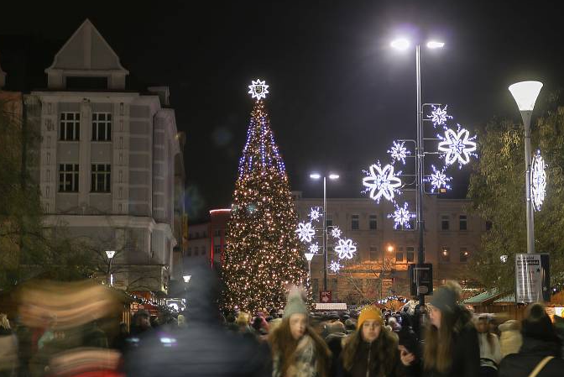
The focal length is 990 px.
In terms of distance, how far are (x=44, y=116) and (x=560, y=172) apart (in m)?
34.3

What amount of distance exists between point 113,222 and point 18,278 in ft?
93.8

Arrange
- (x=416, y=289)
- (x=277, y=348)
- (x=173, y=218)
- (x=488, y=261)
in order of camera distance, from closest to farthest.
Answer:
(x=277, y=348)
(x=416, y=289)
(x=488, y=261)
(x=173, y=218)

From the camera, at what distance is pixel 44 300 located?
8549 millimetres

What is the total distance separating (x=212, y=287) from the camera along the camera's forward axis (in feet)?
20.2

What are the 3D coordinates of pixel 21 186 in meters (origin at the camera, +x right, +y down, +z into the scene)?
(-7.60, -0.05, 29.03)

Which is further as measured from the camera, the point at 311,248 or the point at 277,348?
the point at 311,248

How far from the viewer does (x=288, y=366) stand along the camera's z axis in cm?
851

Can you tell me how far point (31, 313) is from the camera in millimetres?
9448

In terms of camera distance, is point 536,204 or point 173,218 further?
point 173,218

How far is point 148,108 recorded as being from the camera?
59.2m

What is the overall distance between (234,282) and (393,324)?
33.8 metres

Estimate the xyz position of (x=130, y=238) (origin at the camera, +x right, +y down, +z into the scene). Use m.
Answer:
(-8.88, 2.90, 58.27)

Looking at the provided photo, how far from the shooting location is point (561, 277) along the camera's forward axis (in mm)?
34016

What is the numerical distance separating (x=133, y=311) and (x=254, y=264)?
9662 millimetres

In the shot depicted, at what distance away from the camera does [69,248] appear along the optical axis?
32.2 metres

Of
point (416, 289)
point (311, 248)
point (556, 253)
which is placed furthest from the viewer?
point (311, 248)

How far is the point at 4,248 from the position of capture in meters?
28.7

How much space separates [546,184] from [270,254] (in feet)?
91.5

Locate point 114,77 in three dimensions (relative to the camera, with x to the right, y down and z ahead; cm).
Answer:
(-989, -654, 5878)

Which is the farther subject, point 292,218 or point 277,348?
point 292,218

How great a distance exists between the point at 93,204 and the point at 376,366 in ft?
166

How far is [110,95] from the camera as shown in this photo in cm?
5784
